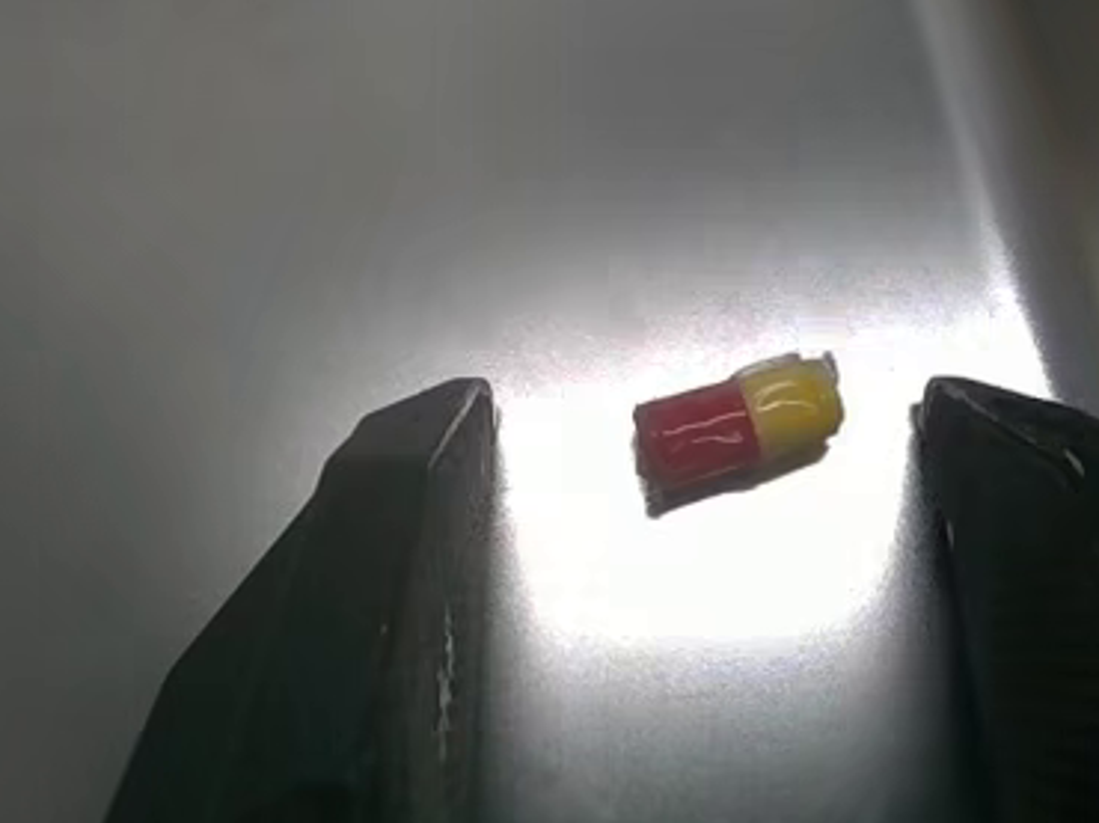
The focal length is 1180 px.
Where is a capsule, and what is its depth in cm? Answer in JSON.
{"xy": [738, 429], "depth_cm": 9.7}
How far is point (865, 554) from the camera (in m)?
0.098
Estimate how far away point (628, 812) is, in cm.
9.1
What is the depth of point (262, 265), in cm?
11.0
